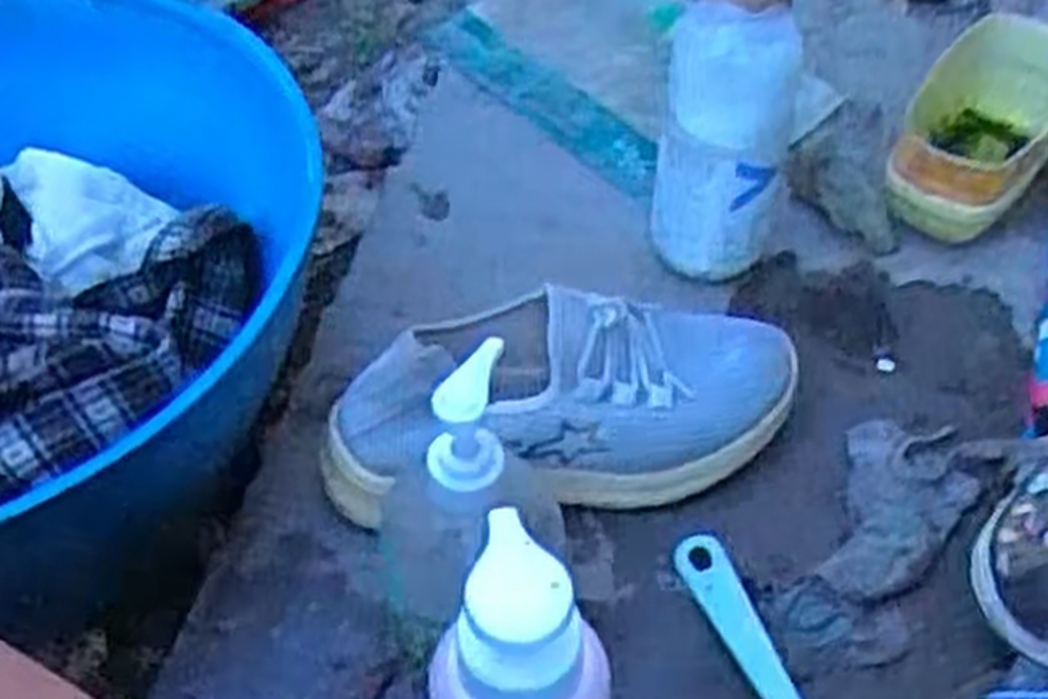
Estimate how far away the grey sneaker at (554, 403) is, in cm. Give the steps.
Edge pixels: (328, 415), (799, 382)
Real size across the line of sight: about 22.4 cm
Apparent size = sqrt((799 - 328)^2 + (415 - 382)^2) = 472 px
Focal length: about 1250 px
Distance from the camera = focal length * real size / apparent size = 1250 * 22.4 / 472 = 59.3 cm
